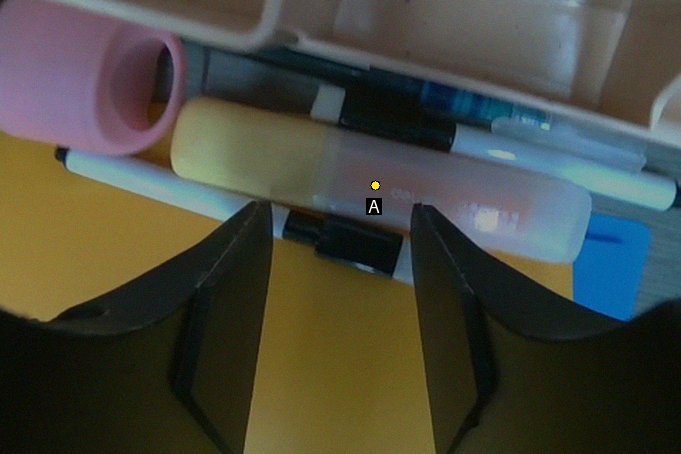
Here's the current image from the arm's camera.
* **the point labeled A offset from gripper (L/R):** Right 10 mm
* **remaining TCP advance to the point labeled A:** 6 mm
